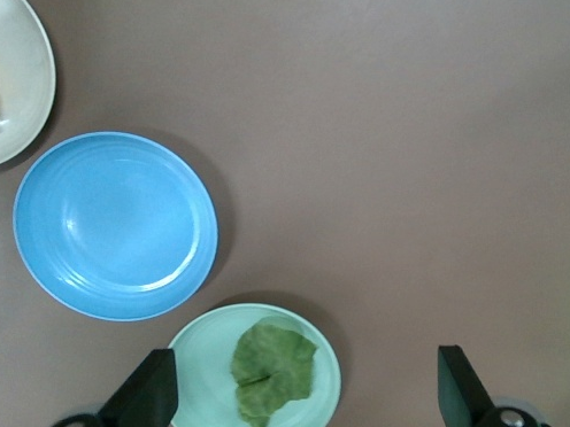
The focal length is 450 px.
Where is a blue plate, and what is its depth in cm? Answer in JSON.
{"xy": [116, 223], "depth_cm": 45.5}
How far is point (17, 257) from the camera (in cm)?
46.6
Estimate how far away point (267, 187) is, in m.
0.47
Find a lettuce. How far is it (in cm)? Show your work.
Location: (271, 367)
Edge pixels: (236, 399), (306, 339)
Apparent size = √((306 − 236)² + (399 − 339)²) = 92 px
True size ≈ 10.4 cm
Distance from the camera = focal length × true size ÷ apparent size = 450 × 10.4 ÷ 92 = 50.9 cm
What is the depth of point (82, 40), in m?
0.42
